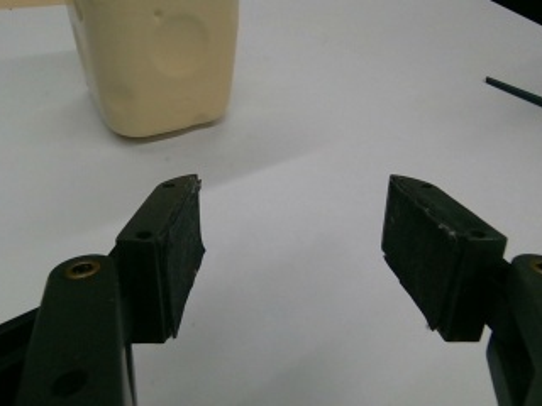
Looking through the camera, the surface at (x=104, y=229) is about 18.1 centimeters away.
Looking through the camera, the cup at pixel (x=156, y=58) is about 18.7 centimeters away.
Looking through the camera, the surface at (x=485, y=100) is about 33.2 centimeters away.
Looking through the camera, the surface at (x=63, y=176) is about 19.9 centimeters away.
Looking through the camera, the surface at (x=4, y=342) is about 6.5 centimeters away.
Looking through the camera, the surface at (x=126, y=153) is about 21.9 centimeters away.
